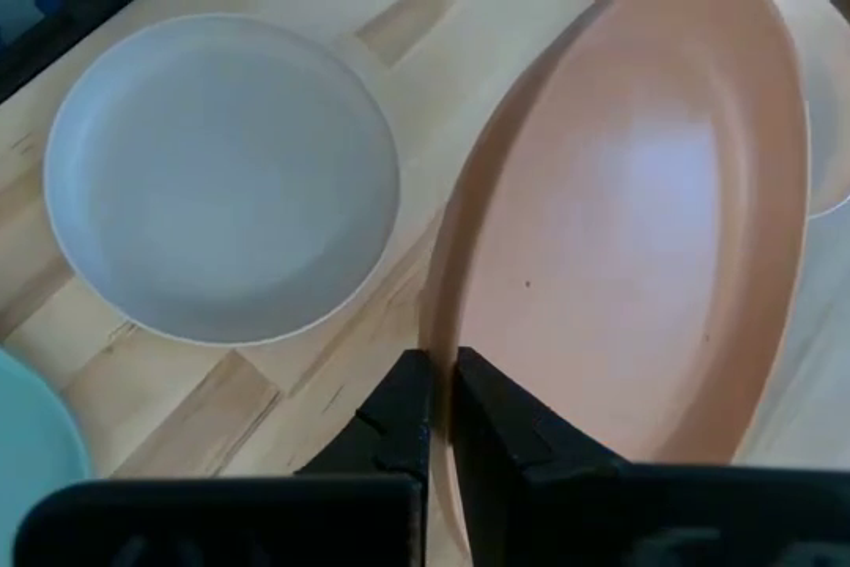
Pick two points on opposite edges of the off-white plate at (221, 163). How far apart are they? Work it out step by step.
Real size ≈ 18.8 cm
Opposite edges: (53, 124), (388, 236)
Size in the image = √((388 − 53)² + (236 − 124)²) = 353 px
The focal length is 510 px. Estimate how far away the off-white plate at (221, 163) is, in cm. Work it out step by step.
Depth = focal length × real size / size in the image = 510 × 18.8 / 353 = 27.2 cm
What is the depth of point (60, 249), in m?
0.273
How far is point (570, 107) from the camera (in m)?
0.123
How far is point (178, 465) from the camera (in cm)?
27.1
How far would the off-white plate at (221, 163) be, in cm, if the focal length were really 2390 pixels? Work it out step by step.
Depth = focal length × real size / size in the image = 2390 × 18.8 / 353 = 127.3 cm
